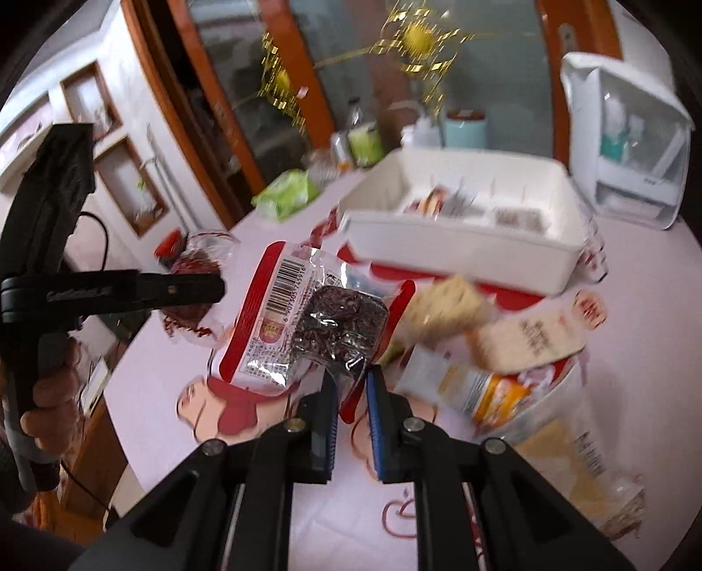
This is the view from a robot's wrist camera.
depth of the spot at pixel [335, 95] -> Approx. 58.4 cm.
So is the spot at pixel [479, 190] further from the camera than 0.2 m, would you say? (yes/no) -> Yes.
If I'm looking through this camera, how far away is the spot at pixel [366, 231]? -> Approx. 33.1 cm.
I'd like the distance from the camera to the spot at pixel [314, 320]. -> Approx. 12.7 cm.
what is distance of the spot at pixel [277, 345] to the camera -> Approx. 13.4 cm.
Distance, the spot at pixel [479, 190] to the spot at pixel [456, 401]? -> Approx. 39.0 cm.
